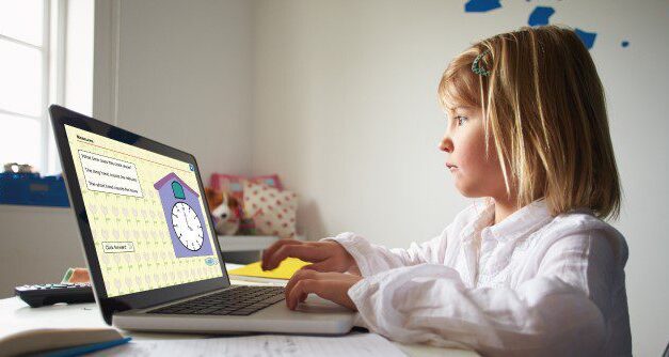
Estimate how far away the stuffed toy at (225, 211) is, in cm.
234.2
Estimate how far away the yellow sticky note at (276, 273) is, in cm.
96.9
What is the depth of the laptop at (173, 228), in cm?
53.4
